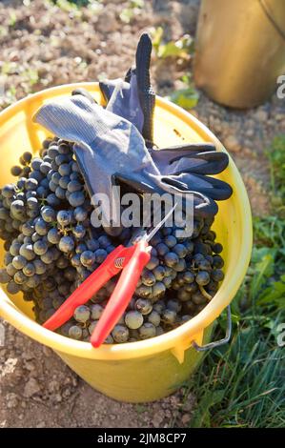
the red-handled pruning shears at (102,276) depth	81.3cm.
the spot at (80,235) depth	84.6cm.
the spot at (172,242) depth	84.5cm.
